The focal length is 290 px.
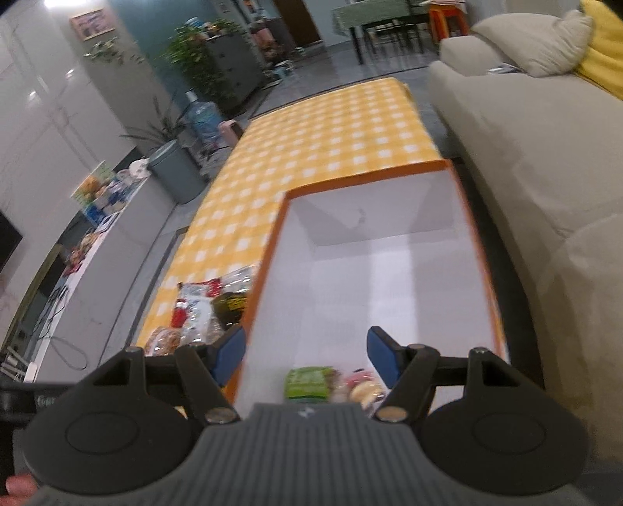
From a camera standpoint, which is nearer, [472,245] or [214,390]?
[214,390]

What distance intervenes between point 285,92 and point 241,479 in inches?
134.53

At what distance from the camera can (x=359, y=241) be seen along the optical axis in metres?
0.42

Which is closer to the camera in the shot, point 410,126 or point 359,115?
point 410,126

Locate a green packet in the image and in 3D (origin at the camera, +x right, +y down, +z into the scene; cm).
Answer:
[308,383], at (0.1, 12.8, 27.8)

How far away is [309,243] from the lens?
16.81 inches

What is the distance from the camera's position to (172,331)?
417 millimetres

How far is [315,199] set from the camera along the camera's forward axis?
1.251 feet

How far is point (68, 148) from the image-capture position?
4.124 ft

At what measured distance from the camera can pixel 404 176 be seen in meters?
0.33

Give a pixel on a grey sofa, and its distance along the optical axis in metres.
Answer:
[545,156], 0.399 metres

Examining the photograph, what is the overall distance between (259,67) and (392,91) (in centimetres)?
355.2

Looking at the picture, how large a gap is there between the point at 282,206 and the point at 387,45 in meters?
4.11

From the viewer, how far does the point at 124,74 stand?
165.8 cm

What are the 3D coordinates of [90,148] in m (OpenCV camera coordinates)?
(-1.428, -0.726, 1.421)

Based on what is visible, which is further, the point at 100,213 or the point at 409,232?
the point at 100,213

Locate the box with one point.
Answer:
(479, 249)

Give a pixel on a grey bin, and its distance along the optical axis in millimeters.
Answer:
(175, 171), 1673 millimeters

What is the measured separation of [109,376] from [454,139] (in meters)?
1.09

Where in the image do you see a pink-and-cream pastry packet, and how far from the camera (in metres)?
[362, 385], 0.265 metres

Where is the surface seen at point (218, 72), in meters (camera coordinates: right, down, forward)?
(-0.933, -1.960, 2.516)

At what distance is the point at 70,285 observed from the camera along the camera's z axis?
1.14 metres
